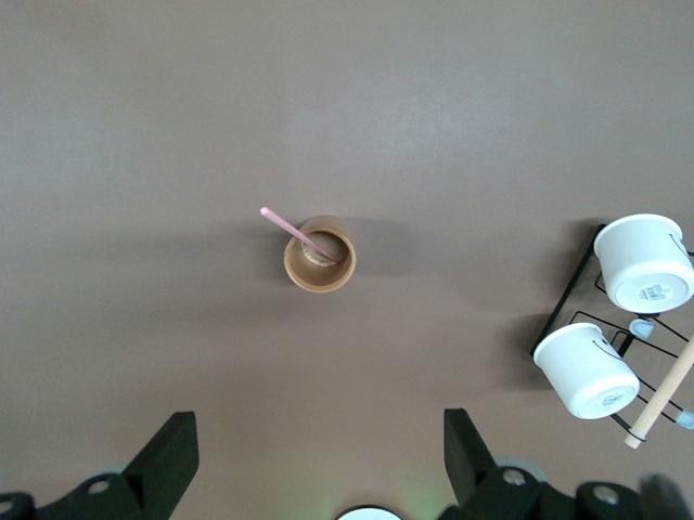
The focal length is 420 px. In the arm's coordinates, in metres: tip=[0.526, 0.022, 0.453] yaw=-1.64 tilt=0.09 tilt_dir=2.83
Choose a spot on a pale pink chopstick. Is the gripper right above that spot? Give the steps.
Pale pink chopstick: pixel (295, 232)
Where the gripper would land: (345, 238)
Offset right in the image ≈ -0.051 m
Offset up in the image ≈ 0.030 m
Image right, in the arm's axes = (cos(yaw), sin(yaw)) = (cos(-1.64), sin(-1.64)) = (-0.069, -0.998)
Image up, in the arm's axes = (-sin(yaw), cos(yaw)) = (0.998, -0.069)
Move = offset right × image right + offset up × image up = -0.051 × (-0.069, -0.998) + 0.030 × (0.998, -0.069) = (0.033, 0.049) m
Target = tip + move = (0.526, 0.022) + (0.033, 0.049) = (0.559, 0.071) m
Distance to move = √(0.033² + 0.049²) = 0.059 m
Lined up (within 0.02 m)? 0.059 ≥ 0.02, so no
